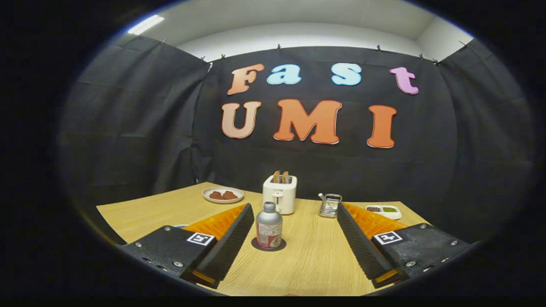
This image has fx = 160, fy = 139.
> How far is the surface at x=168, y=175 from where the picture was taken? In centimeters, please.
About 95.8cm.
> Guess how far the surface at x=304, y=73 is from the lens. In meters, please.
That's 0.935m.
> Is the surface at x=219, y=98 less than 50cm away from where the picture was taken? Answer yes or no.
No.
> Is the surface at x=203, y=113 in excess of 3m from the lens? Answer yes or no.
No.
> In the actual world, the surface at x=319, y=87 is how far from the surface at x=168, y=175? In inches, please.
The distance is about 46.7in.
